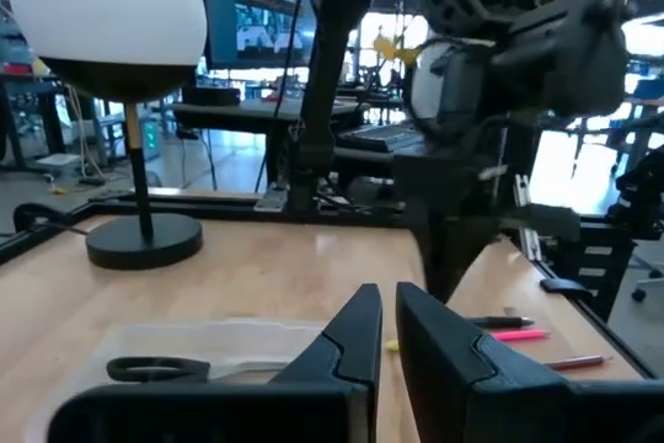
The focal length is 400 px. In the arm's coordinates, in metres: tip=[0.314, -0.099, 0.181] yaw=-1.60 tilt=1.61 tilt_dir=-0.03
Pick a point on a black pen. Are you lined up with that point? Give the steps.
Black pen: at (501, 321)
Going straight down, the gripper lands: below the image
Error right in the image ≈ 0.175 m
Error up in the image ≈ 0.290 m
Image right, in the arm's axes = (cos(yaw), sin(yaw)) = (cos(-1.60), sin(-1.60)) = (-0.029, -1.000)
Image up, in the arm's axes = (-sin(yaw), cos(yaw)) = (1.000, -0.029)
Move = error right × image right + error up × image up = 0.175 × (-0.029, -1.000) + 0.290 × (1.000, -0.029) = (0.285, -0.183) m
New position = tip + move = (0.314, -0.099) + (0.285, -0.183) = (0.599, -0.282) m
Distance to move = √(0.285² + (-0.183)²) = 0.339 m
Lined up (within 0.02 m)? 0.339 ≥ 0.02, so no
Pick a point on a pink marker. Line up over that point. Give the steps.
Pink marker: at (525, 334)
Going straight down, the gripper lands: below the image
Error right in the image ≈ 0.195 m
Error up in the image ≈ 0.272 m
Image right, in the arm's axes = (cos(yaw), sin(yaw)) = (cos(-1.60), sin(-1.60)) = (-0.029, -1.000)
Image up, in the arm's axes = (-sin(yaw), cos(yaw)) = (1.000, -0.029)
Move = error right × image right + error up × image up = 0.195 × (-0.029, -1.000) + 0.272 × (1.000, -0.029) = (0.266, -0.203) m
New position = tip + move = (0.314, -0.099) + (0.266, -0.203) = (0.580, -0.302) m
Distance to move = √(0.266² + (-0.203)²) = 0.335 m
Lined up to begin with (within 0.02 m)? 0.335 ≥ 0.02, so no
